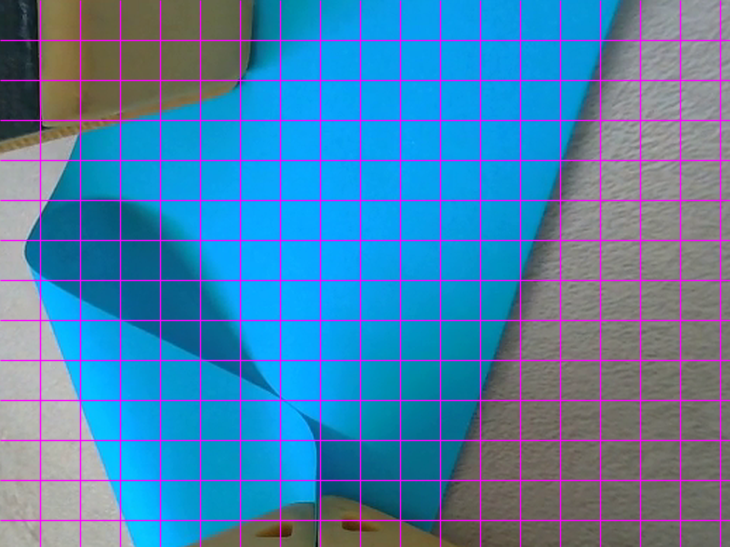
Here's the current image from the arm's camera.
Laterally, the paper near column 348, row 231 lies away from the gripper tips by 0.4 cm right.
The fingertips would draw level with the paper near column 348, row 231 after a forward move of 1.2 cm.
